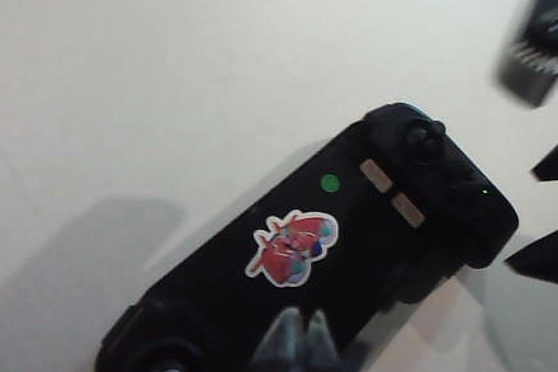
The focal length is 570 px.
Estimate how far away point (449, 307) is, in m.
0.332
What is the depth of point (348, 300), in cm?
27.7
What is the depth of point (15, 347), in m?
0.246
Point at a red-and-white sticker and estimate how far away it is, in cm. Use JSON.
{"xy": [298, 239], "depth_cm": 28.4}
